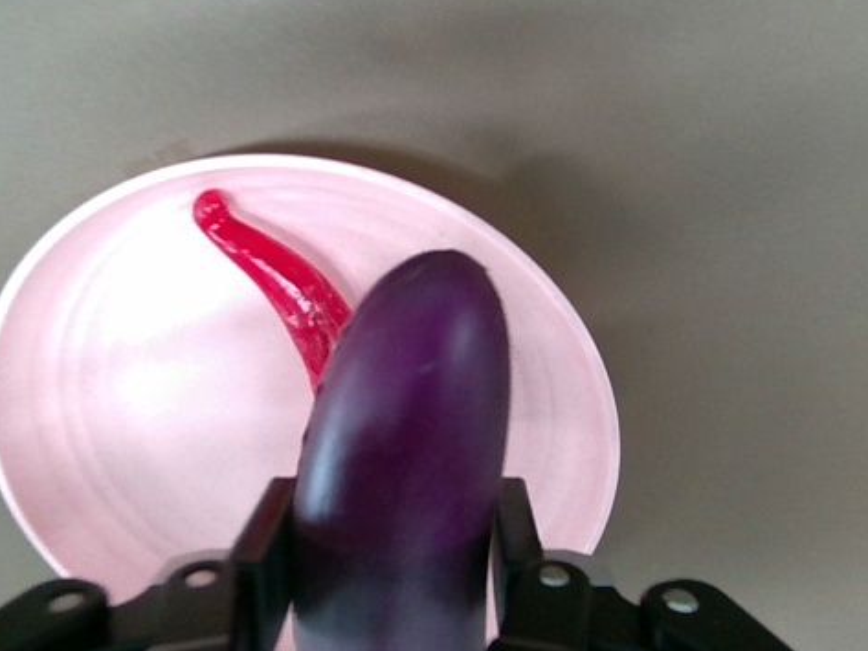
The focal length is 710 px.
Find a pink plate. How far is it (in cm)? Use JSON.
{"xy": [147, 400], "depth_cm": 23.5}
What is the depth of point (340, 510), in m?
0.131
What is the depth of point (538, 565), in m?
0.118
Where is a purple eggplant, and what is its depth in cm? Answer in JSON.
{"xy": [400, 474], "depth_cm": 12.9}
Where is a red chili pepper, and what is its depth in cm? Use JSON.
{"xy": [311, 305], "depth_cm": 21.8}
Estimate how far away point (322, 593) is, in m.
0.135
